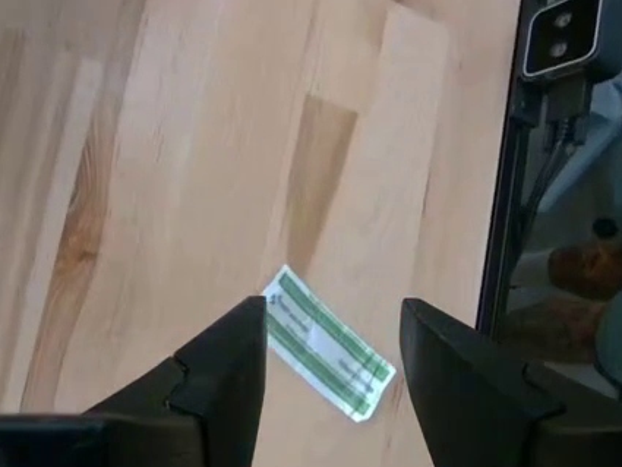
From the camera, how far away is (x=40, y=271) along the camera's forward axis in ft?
0.611

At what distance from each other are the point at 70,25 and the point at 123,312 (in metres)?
0.123

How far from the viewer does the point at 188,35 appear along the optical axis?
0.217 meters

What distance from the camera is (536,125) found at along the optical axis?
0.296m

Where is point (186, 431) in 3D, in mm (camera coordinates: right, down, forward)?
(-14, 22, 51)

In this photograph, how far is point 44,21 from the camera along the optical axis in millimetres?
191

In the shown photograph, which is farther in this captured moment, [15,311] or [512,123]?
[512,123]

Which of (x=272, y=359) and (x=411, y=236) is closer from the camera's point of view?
(x=272, y=359)

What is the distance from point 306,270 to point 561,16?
0.686 ft

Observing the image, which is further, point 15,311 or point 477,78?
point 477,78

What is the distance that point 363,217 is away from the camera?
0.834ft

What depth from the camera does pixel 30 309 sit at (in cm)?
18.4

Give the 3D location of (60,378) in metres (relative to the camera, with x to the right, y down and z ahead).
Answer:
(-0.103, 0.059, 0.188)

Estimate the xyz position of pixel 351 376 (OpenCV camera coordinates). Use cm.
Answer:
(2.1, 7.5, 24.6)

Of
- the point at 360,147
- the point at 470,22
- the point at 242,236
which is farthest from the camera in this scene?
the point at 470,22

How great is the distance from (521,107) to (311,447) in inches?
9.32

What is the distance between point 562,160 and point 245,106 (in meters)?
0.187

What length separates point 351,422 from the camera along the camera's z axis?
24.6 cm

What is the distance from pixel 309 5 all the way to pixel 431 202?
125mm

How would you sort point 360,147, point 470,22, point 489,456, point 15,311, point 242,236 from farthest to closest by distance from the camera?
1. point 470,22
2. point 360,147
3. point 242,236
4. point 15,311
5. point 489,456

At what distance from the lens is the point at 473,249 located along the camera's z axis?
286 millimetres

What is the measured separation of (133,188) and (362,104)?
0.417ft

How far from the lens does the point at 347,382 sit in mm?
245
